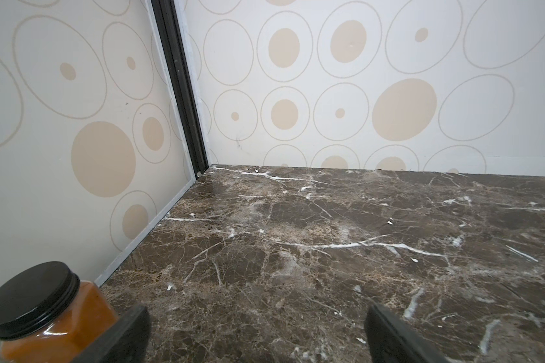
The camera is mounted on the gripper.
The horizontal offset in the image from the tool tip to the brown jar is five inches left.
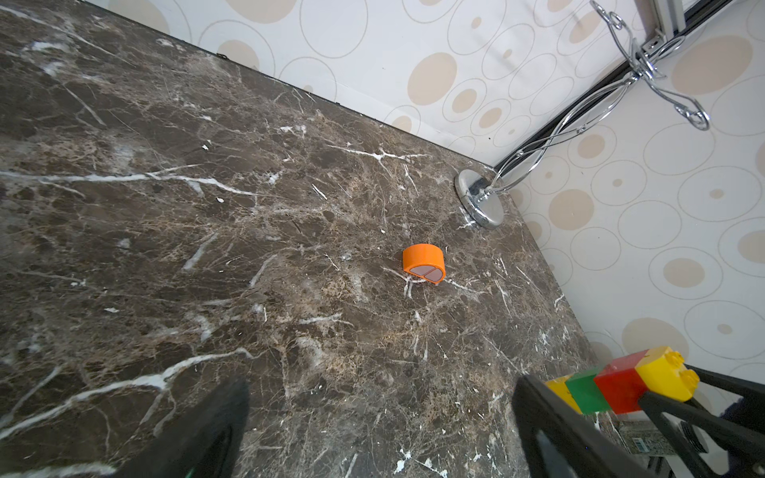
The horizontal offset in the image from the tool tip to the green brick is nine inches right.
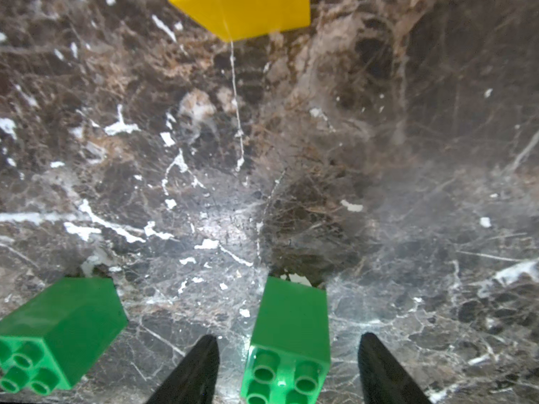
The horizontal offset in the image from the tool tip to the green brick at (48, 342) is four inches left.
